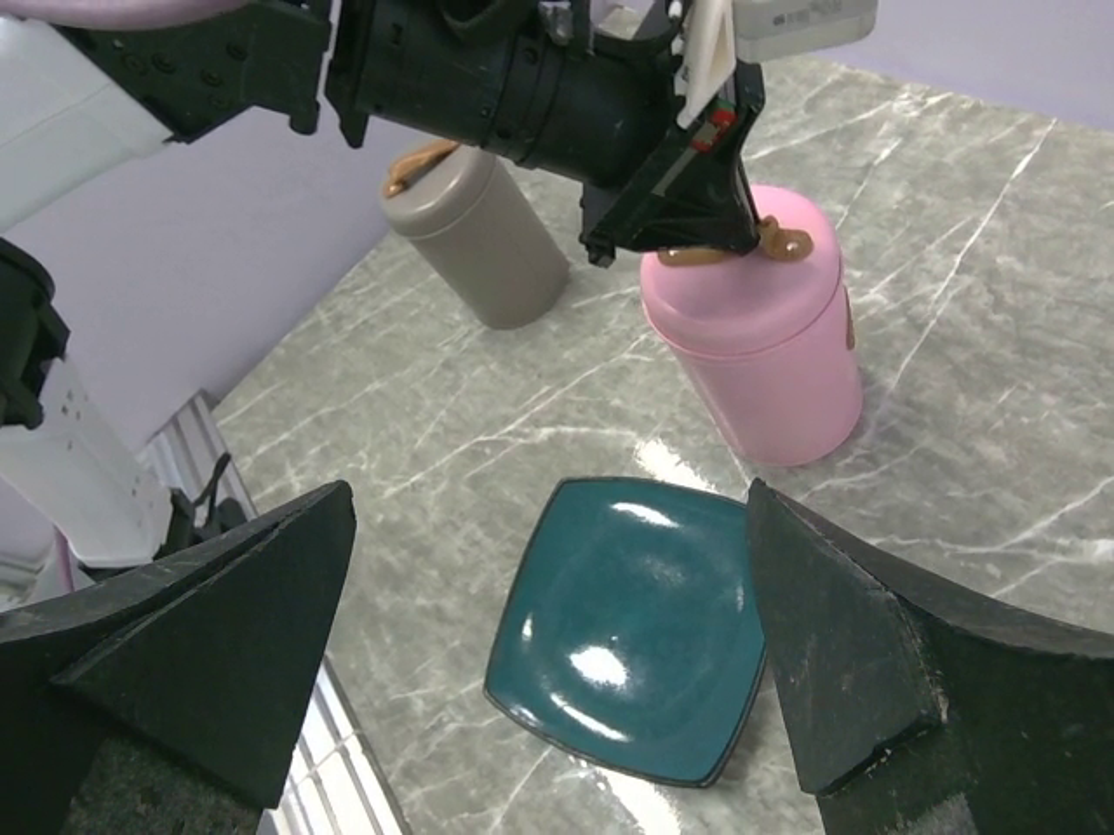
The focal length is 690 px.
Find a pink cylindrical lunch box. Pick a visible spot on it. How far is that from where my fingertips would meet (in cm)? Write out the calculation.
Where the fingertips would meet: pixel (545, 499), depth ≈ 14.9 cm
Pink cylindrical lunch box: pixel (759, 331), depth ≈ 34.9 cm
Ahead = object depth - fingertip depth = 34.9 - 14.9 = 20.0 cm
Right of the fingertips ≈ 10.2 cm
Down from the fingertips ≈ -6.1 cm
Straight-line distance = √(ahead² + right² + down²) = √(20.0² + 10.2² + (-6.1)²) = 23.3 cm
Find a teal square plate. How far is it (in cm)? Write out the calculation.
Location: (629, 653)
Edges: (598, 763), (676, 487)
Span in pixels = √((676 - 598)² + (763 - 487)²) = 287 px
Real span ≈ 18.4 cm
Distance = focal length · real span / span in pixels = 690 · 18.4 / 287 = 44.2 cm
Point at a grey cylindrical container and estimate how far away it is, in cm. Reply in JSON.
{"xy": [462, 209], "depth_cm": 53.8}
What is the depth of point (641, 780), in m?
0.421
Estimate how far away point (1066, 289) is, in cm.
45.0
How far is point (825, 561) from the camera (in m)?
0.101
